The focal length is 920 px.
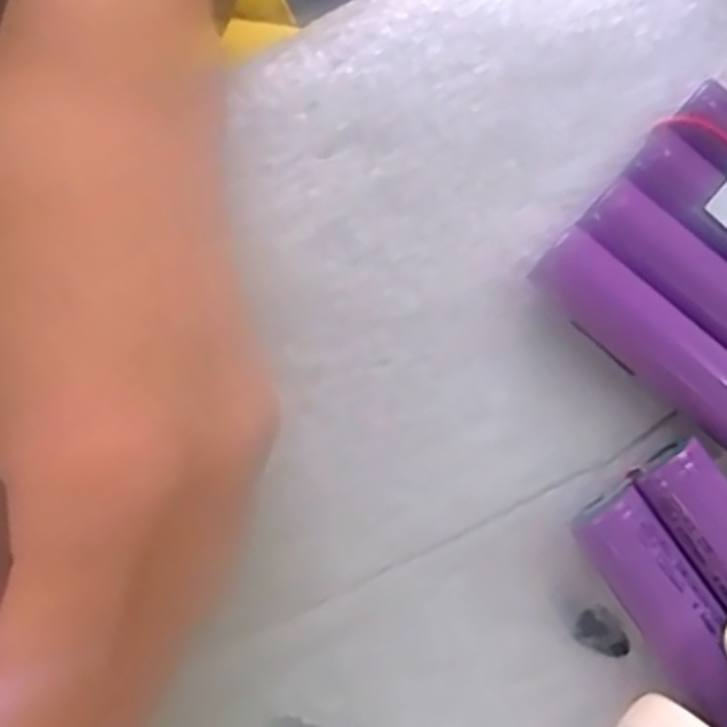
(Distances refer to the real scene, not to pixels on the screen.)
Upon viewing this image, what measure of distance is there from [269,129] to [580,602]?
14.0 cm

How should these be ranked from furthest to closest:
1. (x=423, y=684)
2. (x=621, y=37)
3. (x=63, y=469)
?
(x=621, y=37), (x=423, y=684), (x=63, y=469)

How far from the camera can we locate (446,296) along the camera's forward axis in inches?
9.02

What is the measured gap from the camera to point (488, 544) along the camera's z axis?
0.221m

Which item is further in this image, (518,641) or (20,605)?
(518,641)

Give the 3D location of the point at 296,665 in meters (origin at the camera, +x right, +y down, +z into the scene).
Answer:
(-0.015, 0.068, 0.217)

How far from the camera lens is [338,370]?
22.5 cm

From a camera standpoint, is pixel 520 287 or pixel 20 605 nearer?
pixel 20 605

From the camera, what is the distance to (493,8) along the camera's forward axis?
0.245 m

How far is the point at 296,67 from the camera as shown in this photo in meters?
0.238

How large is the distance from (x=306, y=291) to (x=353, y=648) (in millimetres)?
84

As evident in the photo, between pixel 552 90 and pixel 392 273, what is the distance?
2.69 inches

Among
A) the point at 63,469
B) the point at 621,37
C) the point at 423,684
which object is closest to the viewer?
the point at 63,469

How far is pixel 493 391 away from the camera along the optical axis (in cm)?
22.5

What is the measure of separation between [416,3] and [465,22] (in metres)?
0.014

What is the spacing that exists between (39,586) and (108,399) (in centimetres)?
3.3

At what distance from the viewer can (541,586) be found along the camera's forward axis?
222mm

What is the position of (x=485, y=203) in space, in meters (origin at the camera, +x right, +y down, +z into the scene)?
(0.032, -0.041, 0.235)

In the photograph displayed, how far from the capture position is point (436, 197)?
0.767 ft

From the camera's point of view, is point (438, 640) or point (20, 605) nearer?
point (20, 605)

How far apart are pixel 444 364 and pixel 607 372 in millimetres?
41

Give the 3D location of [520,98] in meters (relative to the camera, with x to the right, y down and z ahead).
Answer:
(0.042, -0.070, 0.239)

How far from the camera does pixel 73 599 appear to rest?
16.3 cm
